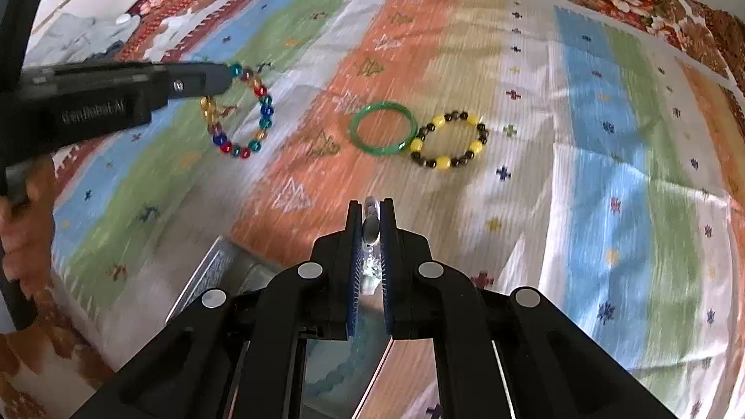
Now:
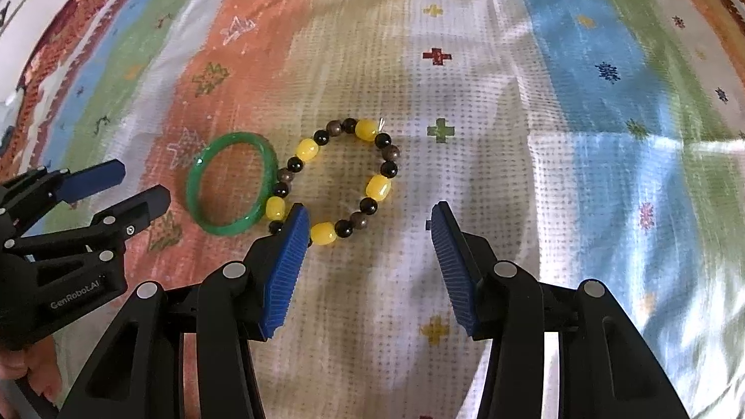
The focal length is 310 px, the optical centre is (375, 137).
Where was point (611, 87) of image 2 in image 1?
[607, 135]
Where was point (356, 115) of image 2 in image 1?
[467, 112]
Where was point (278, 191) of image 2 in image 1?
[420, 137]
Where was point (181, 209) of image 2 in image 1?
[341, 136]
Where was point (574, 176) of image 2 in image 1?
[574, 169]
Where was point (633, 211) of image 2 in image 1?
[605, 197]
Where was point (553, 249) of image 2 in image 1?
[558, 200]
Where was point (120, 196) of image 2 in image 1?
[284, 117]
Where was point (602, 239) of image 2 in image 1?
[586, 204]
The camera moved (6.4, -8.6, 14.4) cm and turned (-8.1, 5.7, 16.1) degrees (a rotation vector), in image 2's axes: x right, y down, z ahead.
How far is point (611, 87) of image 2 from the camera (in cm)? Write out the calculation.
Match in image 1: (607, 135)
Lens distortion: too large to triangulate
Depth by eye ~ 18.1 cm
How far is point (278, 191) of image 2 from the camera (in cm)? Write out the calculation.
Match in image 1: (420, 137)
Lens distortion: small
With the camera's turn undone = (420, 137) rotated by (8.1, -5.7, -16.1) degrees = (382, 85)
Shift in y = 85 - 191 = -106 px
Pixels from centre = 85 - 137 = -52 px
Depth = (focal length * move down - pixels from centre * move ahead) / shift = (310 * (-8.6) - (-52) * 14.4) / (-106) = (-2666 - (-748.8)) / (-106) = -1917.2 / (-106) = 18.1 cm
